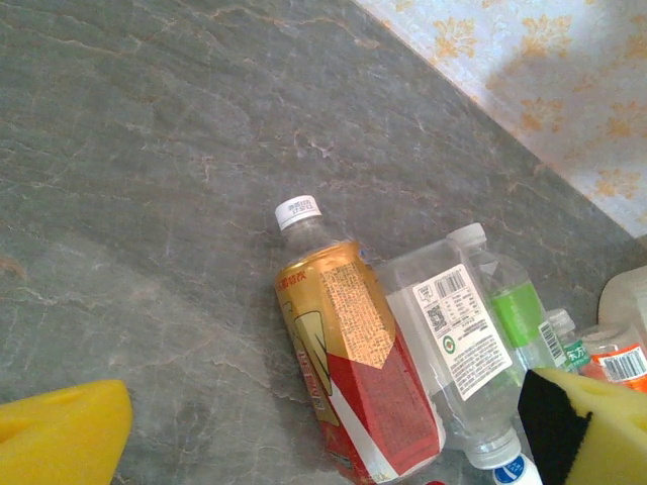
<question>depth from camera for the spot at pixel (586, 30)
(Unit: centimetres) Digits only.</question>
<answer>40.3</answer>
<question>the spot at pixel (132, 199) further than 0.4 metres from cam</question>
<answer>no</answer>
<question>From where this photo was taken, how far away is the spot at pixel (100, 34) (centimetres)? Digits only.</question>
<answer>30.0</answer>
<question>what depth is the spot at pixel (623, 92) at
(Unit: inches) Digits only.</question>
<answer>17.0</answer>
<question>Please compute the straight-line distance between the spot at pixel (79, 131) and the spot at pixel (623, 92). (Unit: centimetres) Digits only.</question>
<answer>53.0</answer>
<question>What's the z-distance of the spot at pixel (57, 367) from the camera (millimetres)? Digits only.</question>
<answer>218</answer>
